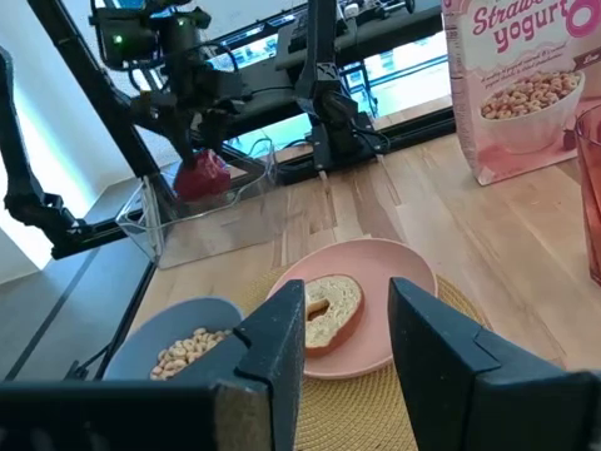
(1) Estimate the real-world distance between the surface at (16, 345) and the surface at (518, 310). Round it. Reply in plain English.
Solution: 264 centimeters or so.
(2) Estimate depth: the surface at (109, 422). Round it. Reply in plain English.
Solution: Close to 4 centimeters.
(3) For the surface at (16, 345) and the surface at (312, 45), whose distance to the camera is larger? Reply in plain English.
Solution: The surface at (16, 345) is farther.
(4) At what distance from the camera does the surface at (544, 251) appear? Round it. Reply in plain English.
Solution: Approximately 44 centimeters.
